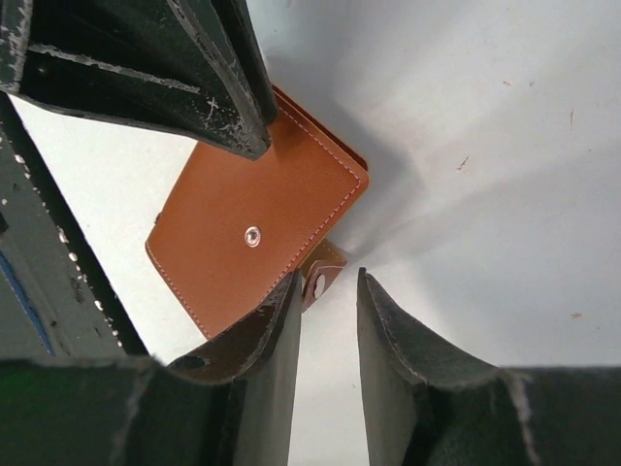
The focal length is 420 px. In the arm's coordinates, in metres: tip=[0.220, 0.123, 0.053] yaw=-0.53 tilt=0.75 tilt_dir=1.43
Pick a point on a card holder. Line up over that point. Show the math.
Card holder: at (250, 214)
Spot straight below the gripper: (361, 250)
Gap right in the image: about -0.043 m
Gap up in the image: about 0.019 m
Image right, in the arm's axes = (cos(yaw), sin(yaw)) = (cos(-0.53), sin(-0.53)) = (0.863, -0.506)
Image up, in the arm's axes = (-sin(yaw), cos(yaw)) = (0.506, 0.863)
Move = gap right * image right + gap up * image up = -0.043 * (0.863, -0.506) + 0.019 * (0.506, 0.863) = (-0.027, 0.038) m
Goal = tip + move = (0.220, 0.123) + (-0.027, 0.038) = (0.193, 0.161) m
Length of the move = sqrt((-0.027)^2 + 0.038^2) = 0.047 m
Lined up to begin with (within 0.02 m)? 0.047 >= 0.02, so no
